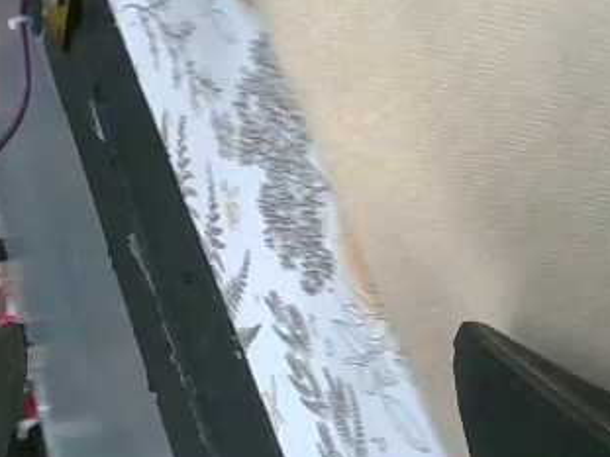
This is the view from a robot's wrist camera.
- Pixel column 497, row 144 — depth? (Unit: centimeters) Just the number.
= 16.9
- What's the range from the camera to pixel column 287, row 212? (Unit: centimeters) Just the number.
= 25.4
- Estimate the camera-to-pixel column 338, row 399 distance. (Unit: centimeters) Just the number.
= 24.5
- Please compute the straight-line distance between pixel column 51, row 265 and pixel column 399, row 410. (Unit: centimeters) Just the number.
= 46.3
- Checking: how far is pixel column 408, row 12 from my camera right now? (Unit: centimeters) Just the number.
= 18.7
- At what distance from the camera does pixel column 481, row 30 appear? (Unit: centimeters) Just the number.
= 16.7
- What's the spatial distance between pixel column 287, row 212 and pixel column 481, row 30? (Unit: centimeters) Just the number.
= 10.4
